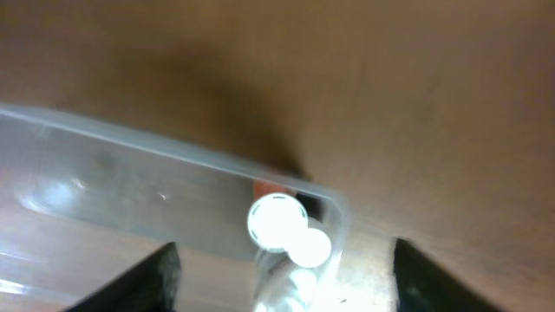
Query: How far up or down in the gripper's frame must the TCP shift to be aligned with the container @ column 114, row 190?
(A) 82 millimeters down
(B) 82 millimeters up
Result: A
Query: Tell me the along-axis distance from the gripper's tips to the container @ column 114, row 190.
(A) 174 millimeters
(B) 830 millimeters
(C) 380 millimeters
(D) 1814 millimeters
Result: A
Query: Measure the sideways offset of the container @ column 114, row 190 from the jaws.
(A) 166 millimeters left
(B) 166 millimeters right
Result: A
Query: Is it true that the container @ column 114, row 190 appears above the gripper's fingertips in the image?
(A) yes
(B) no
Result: A
